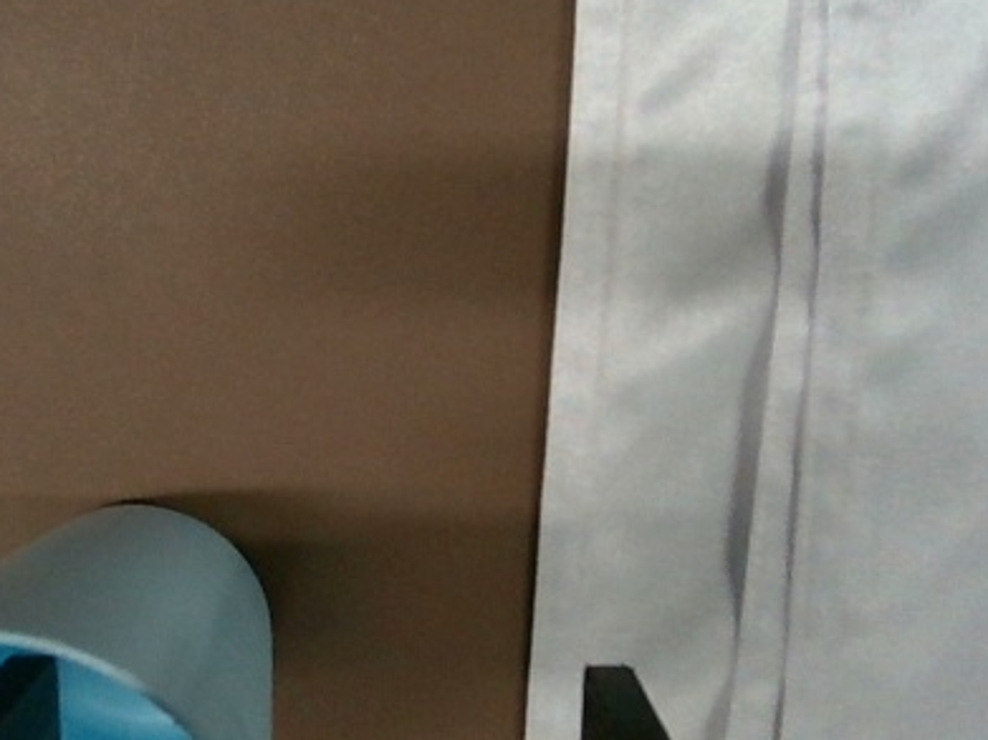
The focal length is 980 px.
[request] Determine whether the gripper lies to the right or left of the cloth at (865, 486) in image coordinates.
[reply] left
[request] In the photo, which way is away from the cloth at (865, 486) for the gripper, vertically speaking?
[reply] down
